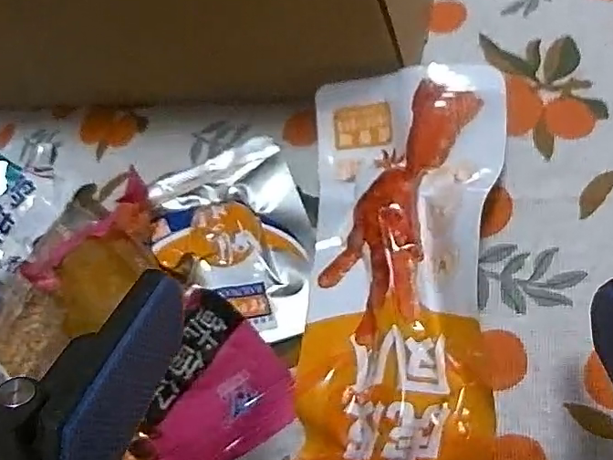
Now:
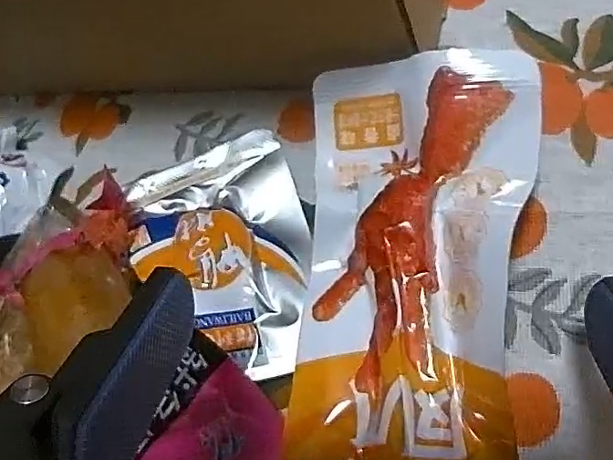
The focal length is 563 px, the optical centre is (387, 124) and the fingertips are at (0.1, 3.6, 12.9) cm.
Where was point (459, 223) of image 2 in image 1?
[439, 204]
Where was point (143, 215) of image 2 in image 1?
[162, 210]
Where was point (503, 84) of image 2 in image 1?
[476, 93]
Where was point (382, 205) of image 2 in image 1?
[376, 191]
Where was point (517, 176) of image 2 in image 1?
[486, 166]
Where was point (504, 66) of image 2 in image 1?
[476, 78]
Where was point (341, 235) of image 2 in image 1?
[341, 218]
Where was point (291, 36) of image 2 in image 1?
[294, 56]
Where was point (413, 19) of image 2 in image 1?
[401, 41]
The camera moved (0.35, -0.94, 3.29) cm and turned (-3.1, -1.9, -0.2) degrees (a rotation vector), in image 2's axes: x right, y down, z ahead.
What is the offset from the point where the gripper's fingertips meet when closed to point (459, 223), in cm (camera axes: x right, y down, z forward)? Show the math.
Match in image 1: (439, 204)
Lens distortion: small
Without the rotation = (439, 204) rotated by (3.1, 1.9, 0.2) degrees = (457, 174)
Disparity in y = 174 - 223 = -49 px
Pixels from centre = 174 - 124 = 50 px
Depth = (focal length * move down - pixels from centre * move ahead) / disparity = (563 * (-0.94) - 50 * 3.29) / (-49) = (-529.22 - 164.5) / (-49) = -693.72 / (-49) = 14.2 cm
Right of the camera = (x - centre x) * depth / focal length = (459 - 387) * 14.2 / 563 = 1.8 cm
Down from the camera = (y - centre y) * depth / focal length = (223 - 124) * 14.2 / 563 = 2.5 cm
Offset = (right, down, depth) - fingertips = (1.8, 2.5, 14.2) - (0.1, 3.6, 12.9) = (1.7, -1.1, 1.3) cm
Between the fingers? maybe
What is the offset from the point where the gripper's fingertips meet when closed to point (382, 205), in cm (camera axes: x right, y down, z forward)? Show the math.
Match in image 1: (376, 191)
Lens distortion: small
Without the rotation = (376, 191) rotated by (3.1, 1.9, 0.2) degrees = (395, 160)
Disparity in y = 160 - 205 = -45 px
Pixels from centre = 160 - 124 = 36 px
Depth = (focal length * move down - pixels from centre * move ahead) / disparity = (563 * (-0.94) - 36 * 3.29) / (-45) = (-529.22 - 118.44) / (-45) = -647.66 / (-45) = 14.4 cm
Right of the camera = (x - centre x) * depth / focal length = (382 - 387) * 14.4 / 563 = -0.1 cm
Down from the camera = (y - centre y) * depth / focal length = (205 - 124) * 14.4 / 563 = 2.1 cm
Offset = (right, down, depth) - fingertips = (-0.1, 2.1, 14.4) - (0.1, 3.6, 12.9) = (-0.2, -1.5, 1.5) cm
Between the fingers? no
